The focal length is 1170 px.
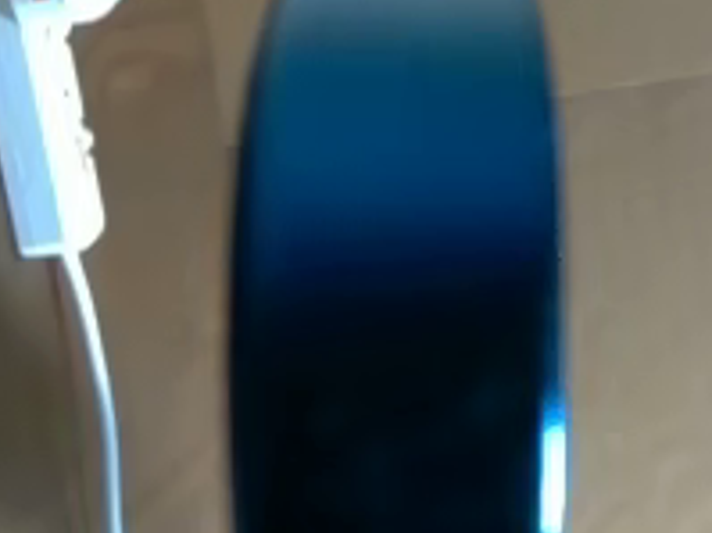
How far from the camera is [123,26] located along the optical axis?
74.2 centimetres

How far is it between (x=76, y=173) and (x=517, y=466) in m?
0.53

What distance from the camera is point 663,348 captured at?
0.97m

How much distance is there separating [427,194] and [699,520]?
3.329ft

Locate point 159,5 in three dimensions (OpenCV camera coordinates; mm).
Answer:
(-140, -187, 832)

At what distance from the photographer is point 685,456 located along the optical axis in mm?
986

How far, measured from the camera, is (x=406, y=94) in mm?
53

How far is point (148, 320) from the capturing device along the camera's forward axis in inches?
28.24

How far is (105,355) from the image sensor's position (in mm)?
634

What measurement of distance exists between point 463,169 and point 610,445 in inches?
38.58

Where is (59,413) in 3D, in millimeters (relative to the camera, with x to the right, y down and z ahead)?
(-141, 70, 567)

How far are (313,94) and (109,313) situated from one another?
0.61 metres

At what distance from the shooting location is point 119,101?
0.72 meters

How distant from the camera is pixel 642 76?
3.023 feet

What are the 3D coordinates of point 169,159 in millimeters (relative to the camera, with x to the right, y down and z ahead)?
(-127, -75, 809)

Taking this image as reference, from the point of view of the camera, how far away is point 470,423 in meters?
0.05
